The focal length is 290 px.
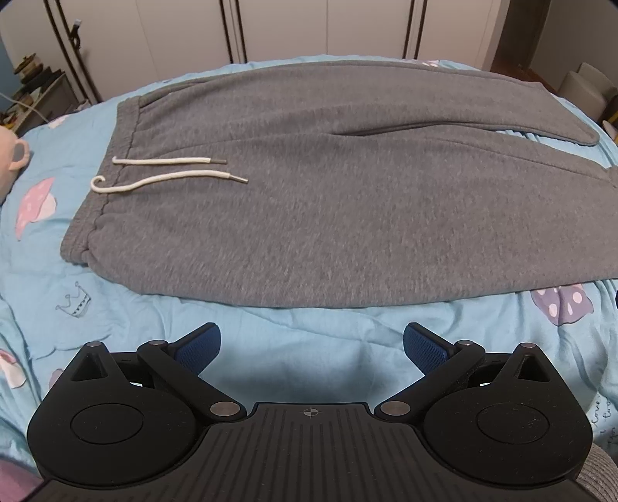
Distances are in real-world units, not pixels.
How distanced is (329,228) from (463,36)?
169.0 centimetres

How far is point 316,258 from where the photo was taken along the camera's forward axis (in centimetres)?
26.2

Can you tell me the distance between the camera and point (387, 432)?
0.175ft

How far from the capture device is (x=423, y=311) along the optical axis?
23.9cm

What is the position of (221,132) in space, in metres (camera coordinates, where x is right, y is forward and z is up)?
(-0.125, 0.338, 0.164)

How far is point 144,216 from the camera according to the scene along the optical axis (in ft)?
0.935

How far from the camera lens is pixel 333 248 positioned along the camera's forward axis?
10.42 inches

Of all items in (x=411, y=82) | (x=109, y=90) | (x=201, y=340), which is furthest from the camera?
(x=109, y=90)

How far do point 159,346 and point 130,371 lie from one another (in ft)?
0.050

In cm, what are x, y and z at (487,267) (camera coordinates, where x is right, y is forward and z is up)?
(15.7, 23.3, -0.9)

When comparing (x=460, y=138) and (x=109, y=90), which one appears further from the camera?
(x=109, y=90)

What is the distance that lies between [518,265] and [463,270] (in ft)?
0.205

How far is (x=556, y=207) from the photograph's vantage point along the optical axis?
0.857 feet

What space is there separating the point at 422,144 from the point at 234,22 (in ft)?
4.437

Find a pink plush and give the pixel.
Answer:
(12,158)

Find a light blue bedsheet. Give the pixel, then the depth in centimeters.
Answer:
(270, 348), 23.1 centimeters

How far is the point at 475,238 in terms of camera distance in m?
0.247

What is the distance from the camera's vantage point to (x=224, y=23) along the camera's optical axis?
101.8 cm
